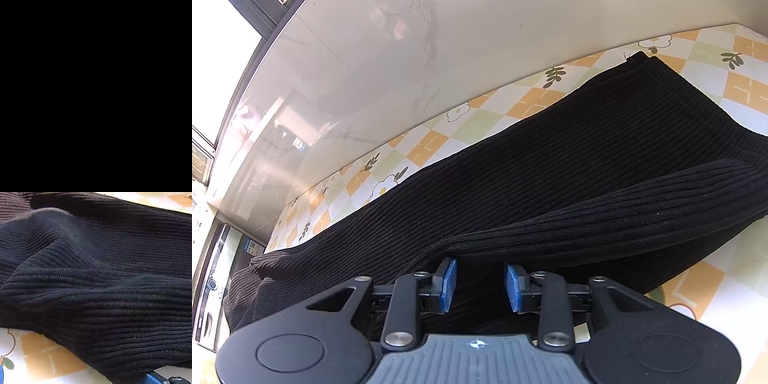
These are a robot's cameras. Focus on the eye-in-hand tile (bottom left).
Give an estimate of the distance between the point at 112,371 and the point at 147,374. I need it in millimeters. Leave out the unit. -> 23
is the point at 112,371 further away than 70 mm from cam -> yes
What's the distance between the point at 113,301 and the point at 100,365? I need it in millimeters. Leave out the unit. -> 42
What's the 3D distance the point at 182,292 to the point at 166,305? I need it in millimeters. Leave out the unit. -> 15
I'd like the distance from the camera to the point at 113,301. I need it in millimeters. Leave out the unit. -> 135
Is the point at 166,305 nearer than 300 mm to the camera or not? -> yes
